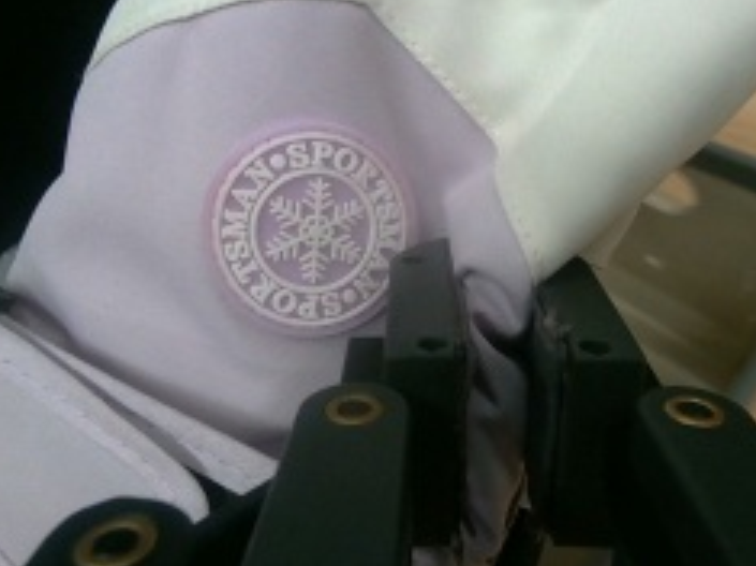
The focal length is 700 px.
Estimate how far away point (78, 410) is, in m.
0.088
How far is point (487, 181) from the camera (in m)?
0.100
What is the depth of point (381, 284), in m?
0.098
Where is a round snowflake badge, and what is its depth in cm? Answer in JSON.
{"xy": [310, 229], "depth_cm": 9.6}
